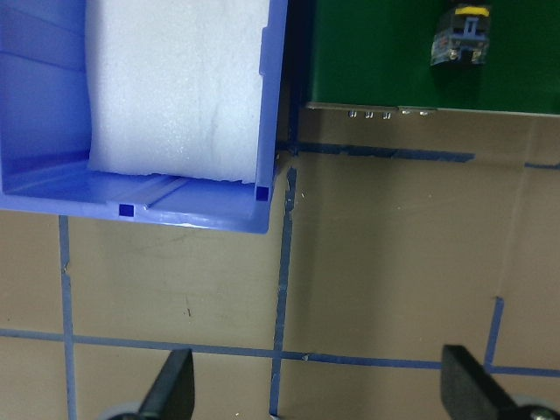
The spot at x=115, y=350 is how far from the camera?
Around 18.6 inches
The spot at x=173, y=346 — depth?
Around 18.4 inches
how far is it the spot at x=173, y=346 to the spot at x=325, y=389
Around 7.3 inches
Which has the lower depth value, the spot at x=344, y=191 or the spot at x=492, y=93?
The spot at x=492, y=93
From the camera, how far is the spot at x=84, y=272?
Around 17.7 inches
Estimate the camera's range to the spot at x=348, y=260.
Around 17.1 inches
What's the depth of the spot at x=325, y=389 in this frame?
Around 18.8 inches
